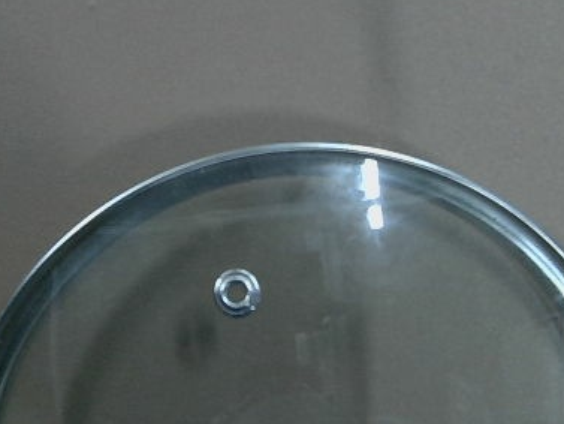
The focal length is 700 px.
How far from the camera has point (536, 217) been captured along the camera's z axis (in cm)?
18.6

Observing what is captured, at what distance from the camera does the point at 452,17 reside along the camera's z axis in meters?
0.181

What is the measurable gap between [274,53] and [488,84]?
57 millimetres

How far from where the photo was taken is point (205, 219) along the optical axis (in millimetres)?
185

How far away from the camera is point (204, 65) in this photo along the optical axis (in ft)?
0.593

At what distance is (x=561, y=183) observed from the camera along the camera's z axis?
185 mm

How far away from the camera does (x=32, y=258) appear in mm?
185

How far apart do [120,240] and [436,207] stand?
0.276 feet

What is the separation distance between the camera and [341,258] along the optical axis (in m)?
0.187

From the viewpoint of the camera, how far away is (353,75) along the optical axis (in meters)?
0.182

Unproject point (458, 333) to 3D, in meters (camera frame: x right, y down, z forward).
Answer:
(0.047, 0.032, 0.188)

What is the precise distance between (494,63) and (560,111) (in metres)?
0.022

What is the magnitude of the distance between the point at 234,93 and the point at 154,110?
21 millimetres

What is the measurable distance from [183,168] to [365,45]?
2.28 inches

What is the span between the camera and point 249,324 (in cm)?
18.7

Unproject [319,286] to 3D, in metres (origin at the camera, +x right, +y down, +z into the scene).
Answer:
(0.010, 0.020, 0.187)

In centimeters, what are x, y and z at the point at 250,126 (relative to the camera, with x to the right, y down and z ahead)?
(-0.8, -2.3, 18.2)
